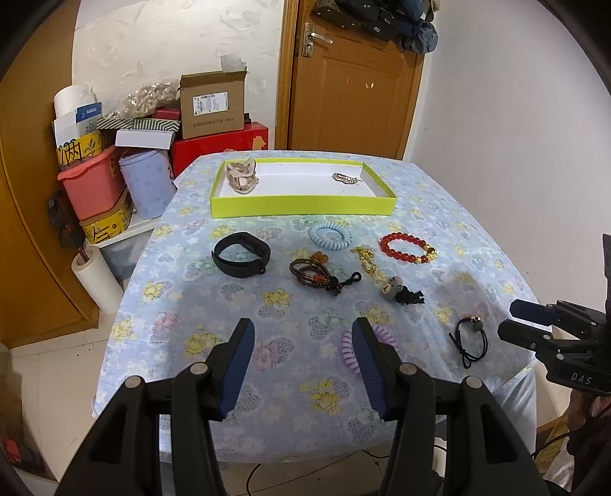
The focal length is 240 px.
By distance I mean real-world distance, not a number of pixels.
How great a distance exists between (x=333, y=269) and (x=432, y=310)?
0.120 metres

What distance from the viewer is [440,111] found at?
1.058 metres

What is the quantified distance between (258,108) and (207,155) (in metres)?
0.575

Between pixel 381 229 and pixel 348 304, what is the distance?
0.149 m

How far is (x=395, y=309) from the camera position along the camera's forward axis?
223 millimetres

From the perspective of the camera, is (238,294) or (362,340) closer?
(362,340)

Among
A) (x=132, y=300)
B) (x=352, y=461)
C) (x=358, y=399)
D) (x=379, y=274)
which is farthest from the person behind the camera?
(x=379, y=274)

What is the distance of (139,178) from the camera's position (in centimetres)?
62.6

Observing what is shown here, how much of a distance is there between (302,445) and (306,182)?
388mm

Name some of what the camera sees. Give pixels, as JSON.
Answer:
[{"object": "purple coil tie", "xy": [353, 356]}]

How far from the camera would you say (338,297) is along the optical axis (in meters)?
0.230

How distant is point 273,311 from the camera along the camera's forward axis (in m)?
0.211

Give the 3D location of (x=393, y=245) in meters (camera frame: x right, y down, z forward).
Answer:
(0.123, -0.022, 0.298)

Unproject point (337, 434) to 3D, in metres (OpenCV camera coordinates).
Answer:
(0.025, 0.123, 0.133)

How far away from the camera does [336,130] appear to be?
3.541ft

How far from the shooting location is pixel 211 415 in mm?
61

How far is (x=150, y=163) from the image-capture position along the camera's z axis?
2.019 ft

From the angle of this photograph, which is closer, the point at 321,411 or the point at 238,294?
the point at 321,411
